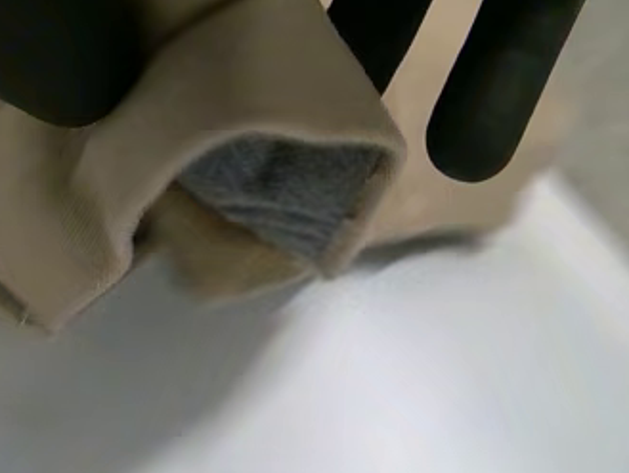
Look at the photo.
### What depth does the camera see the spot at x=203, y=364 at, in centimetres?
20.4 cm

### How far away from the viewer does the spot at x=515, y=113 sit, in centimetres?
13.8 cm

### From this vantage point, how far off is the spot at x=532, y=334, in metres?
0.377 m

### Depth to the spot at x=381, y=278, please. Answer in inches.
11.9 in

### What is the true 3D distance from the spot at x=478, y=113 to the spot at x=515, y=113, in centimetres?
0.7 cm

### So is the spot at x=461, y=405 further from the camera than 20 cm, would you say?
yes

